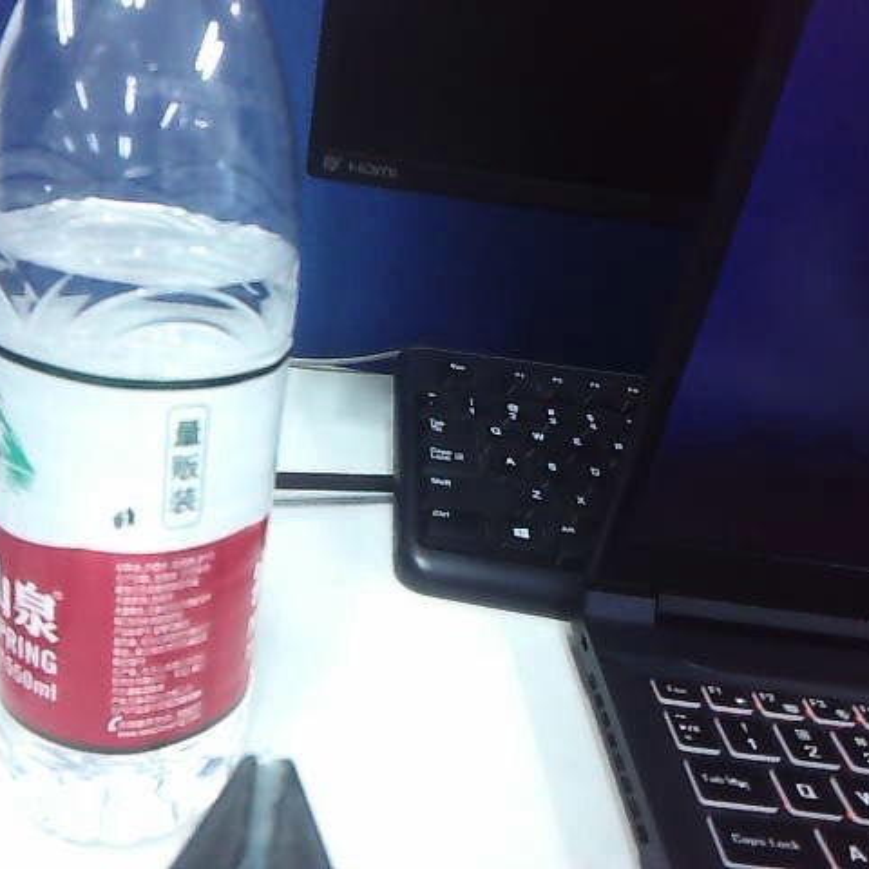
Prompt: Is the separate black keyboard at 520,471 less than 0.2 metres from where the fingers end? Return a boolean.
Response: false

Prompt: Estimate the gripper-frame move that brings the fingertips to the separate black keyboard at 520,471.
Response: right by 0.081 metres, down by 0.103 metres, forward by 0.234 metres

